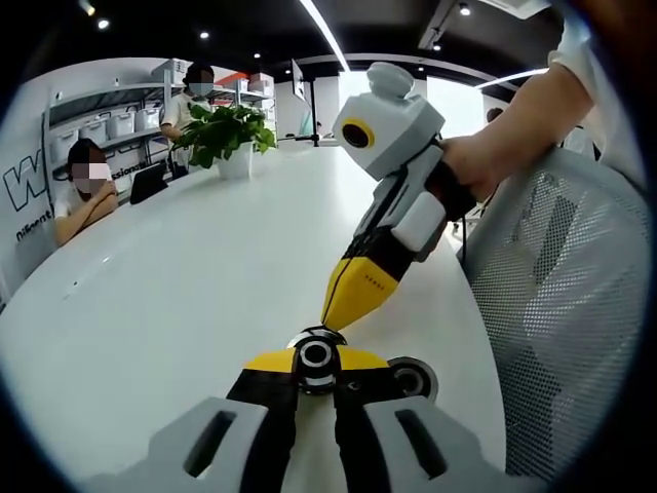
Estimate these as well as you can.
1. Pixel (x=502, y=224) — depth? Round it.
about 18 cm
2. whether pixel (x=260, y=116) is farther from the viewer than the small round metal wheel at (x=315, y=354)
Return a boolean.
true
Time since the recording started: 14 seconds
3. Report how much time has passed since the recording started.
14 seconds have passed since the recording started.
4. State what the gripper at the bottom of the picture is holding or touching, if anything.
It is holding a round metal ring-shaped part between its jaws.
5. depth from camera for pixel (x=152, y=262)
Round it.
about 25 cm
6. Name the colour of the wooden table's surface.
The table isn't visibly wooden; its surface is smooth white.
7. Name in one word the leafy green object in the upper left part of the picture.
Plant
